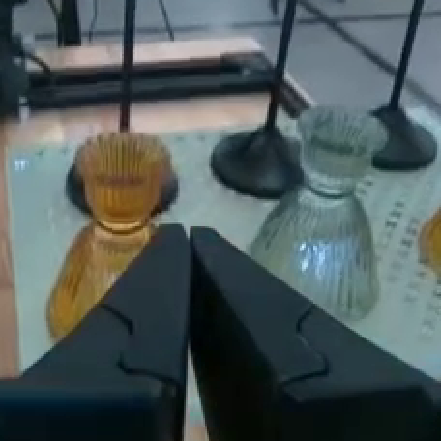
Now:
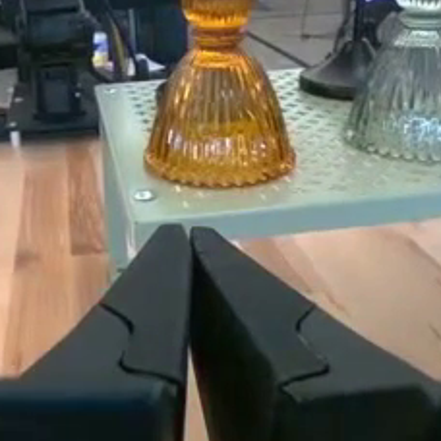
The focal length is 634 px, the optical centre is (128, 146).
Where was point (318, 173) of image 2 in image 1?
hidden
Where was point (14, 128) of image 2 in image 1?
out of view
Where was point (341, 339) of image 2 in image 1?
on the gripper
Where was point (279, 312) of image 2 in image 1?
on the gripper
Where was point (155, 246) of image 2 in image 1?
on the gripper
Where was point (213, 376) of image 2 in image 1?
on the gripper
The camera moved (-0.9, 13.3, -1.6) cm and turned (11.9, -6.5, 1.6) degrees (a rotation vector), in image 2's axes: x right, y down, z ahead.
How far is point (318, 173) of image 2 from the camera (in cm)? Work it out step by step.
Match in image 1: hidden, so can't triangulate
Depth ~ 27.2 cm
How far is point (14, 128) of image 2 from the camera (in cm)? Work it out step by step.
Match in image 1: out of view, so can't triangulate
Depth ~ 73.3 cm
